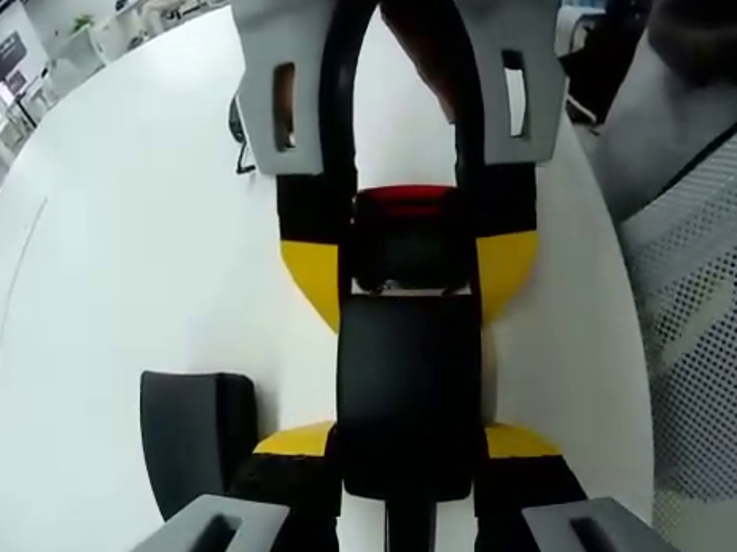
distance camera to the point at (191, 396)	12 centimetres
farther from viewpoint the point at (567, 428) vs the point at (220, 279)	the point at (220, 279)
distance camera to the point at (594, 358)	13 centimetres
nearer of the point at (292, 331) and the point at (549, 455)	the point at (549, 455)
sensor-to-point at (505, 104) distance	8 centimetres
